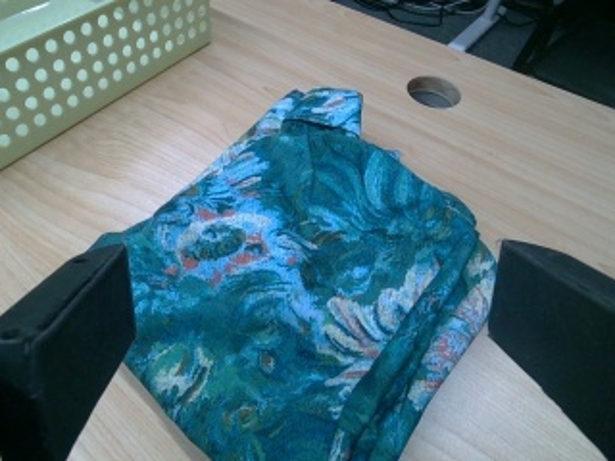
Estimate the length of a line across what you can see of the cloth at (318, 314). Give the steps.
True size ≈ 20.0 cm
Edge pixels: (206, 169), (410, 434)
Apparent size = √((410 - 206)² + (434 - 169)²) = 334 px
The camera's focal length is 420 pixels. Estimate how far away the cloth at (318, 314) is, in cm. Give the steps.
Distance = focal length · true size / apparent size = 420 · 20.0 / 334 = 25.1 cm
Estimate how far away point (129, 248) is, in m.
0.239
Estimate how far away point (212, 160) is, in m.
0.327
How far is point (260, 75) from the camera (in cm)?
39.5
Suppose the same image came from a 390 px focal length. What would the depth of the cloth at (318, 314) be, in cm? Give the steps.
Distance = focal length · true size / apparent size = 390 · 20.0 / 334 = 23.4 cm
